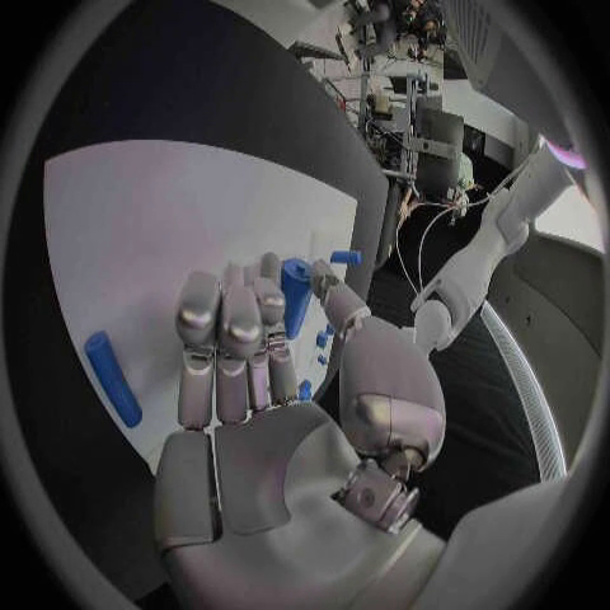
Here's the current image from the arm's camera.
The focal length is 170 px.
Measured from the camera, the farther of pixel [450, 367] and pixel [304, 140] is pixel [450, 367].
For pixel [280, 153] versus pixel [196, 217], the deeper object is pixel [280, 153].
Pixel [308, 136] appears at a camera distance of 15 centimetres.
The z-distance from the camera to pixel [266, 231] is 14 centimetres.
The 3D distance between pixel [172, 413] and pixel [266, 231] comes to 15 centimetres.
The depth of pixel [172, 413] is 10 centimetres.
